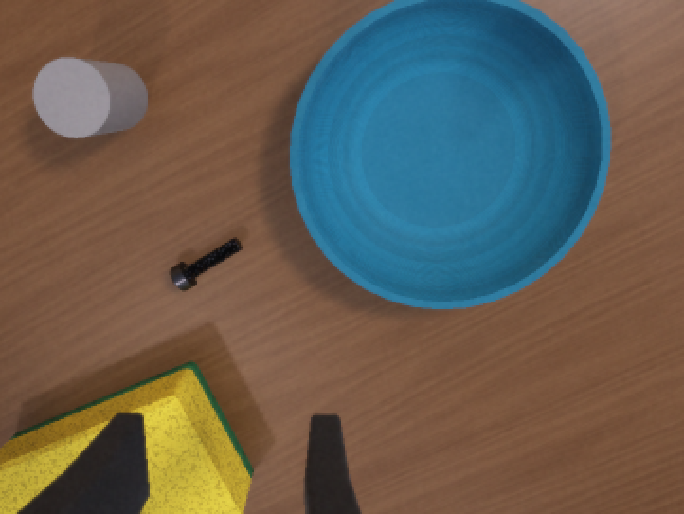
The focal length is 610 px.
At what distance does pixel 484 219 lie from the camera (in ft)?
0.792

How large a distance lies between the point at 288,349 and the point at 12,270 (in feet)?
0.401

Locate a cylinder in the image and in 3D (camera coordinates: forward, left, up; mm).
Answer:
(90, 97), at (197, 83, 52)

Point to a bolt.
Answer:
[203, 264]

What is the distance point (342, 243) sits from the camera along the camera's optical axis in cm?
22.9

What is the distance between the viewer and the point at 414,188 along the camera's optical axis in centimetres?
24.0

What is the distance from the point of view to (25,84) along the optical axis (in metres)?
0.234

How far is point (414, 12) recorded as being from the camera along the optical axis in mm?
206

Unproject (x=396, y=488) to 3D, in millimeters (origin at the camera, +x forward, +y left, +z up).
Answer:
(280, -25, -106)

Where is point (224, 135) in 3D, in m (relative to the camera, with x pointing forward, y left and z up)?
(0.239, 0.047, 0.048)

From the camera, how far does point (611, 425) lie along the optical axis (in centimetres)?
27.0

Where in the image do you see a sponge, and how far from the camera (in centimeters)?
[179,450], 23.7 centimeters

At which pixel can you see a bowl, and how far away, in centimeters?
(450,148), 23.5 centimeters

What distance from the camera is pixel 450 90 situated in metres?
0.230

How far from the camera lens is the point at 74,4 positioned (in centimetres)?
22.6
